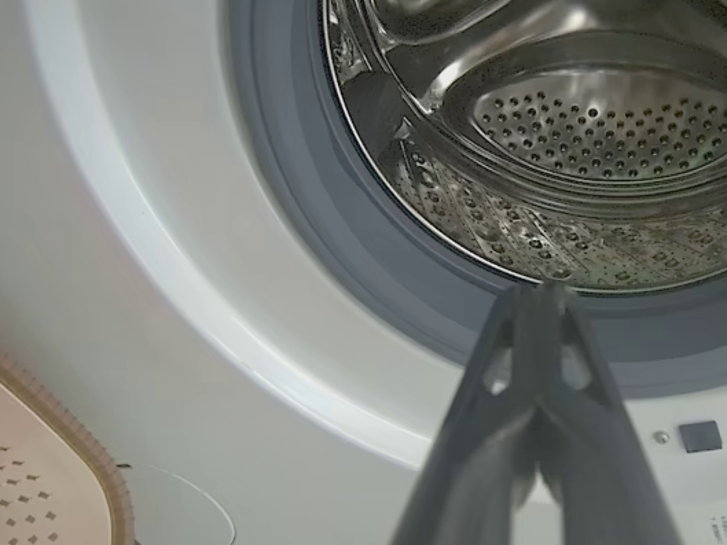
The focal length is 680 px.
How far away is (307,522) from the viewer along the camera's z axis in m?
0.514

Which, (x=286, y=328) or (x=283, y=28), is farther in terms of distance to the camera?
(x=286, y=328)

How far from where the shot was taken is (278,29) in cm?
32.4

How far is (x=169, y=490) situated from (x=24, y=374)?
156 millimetres

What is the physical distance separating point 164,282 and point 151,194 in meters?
0.049

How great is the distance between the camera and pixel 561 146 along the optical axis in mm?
706

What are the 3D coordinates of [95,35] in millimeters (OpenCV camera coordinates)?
(-122, -112, 357)

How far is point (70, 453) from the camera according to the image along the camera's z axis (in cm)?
45.4

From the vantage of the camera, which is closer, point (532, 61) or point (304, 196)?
point (304, 196)

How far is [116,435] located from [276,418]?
0.132 metres

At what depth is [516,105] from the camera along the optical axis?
69.9 centimetres

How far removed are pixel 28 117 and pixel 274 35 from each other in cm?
13.1

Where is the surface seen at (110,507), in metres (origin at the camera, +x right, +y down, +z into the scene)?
(-0.148, 0.142, 0.462)

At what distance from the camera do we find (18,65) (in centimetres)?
35.7

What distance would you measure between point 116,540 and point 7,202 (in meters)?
0.208

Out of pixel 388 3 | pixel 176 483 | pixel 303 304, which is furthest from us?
pixel 388 3

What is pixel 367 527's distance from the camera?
494 mm

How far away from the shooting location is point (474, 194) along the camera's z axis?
2.343 ft

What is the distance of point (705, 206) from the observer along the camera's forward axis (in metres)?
0.660

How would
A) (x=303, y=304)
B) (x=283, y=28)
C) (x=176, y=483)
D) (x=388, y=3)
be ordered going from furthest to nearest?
(x=388, y=3)
(x=176, y=483)
(x=303, y=304)
(x=283, y=28)

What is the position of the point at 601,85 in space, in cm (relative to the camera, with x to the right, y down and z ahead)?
(23.5, -19.0, 65.2)

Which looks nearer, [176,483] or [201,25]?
[201,25]

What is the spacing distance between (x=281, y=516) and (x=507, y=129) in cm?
43.7
